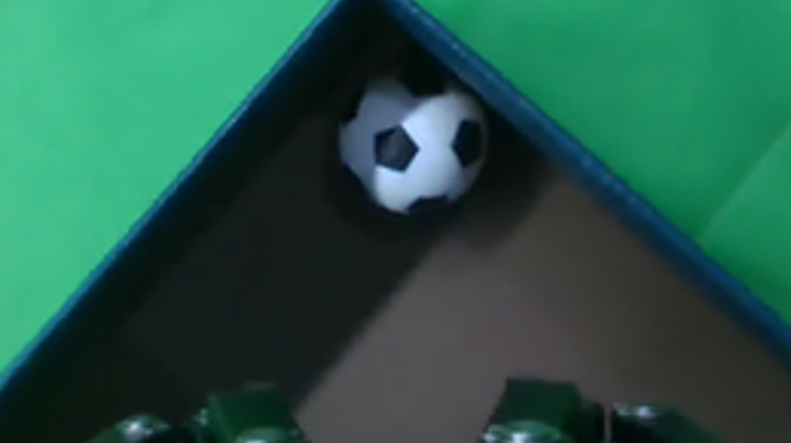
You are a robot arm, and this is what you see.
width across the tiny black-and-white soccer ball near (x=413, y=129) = 3 centimetres
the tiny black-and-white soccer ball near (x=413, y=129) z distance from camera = 31 centimetres
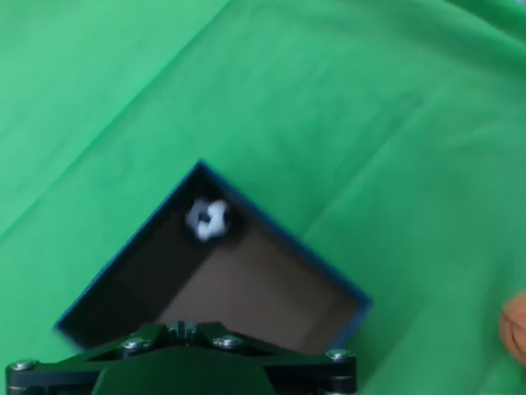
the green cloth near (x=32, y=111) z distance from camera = 41 centimetres
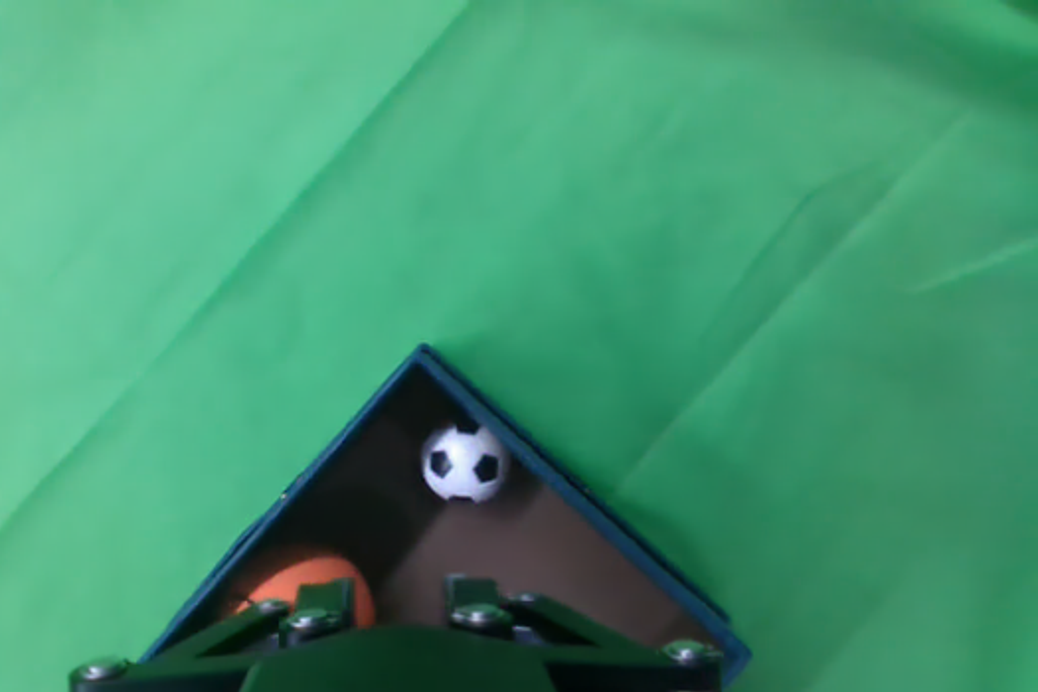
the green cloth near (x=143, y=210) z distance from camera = 38 centimetres
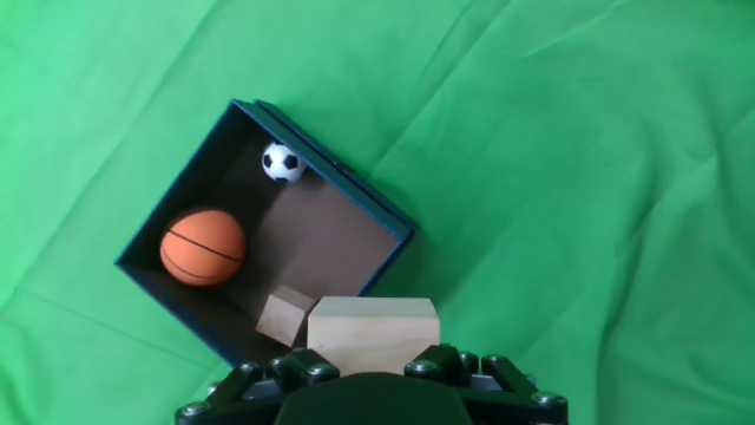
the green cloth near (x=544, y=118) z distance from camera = 39 centimetres
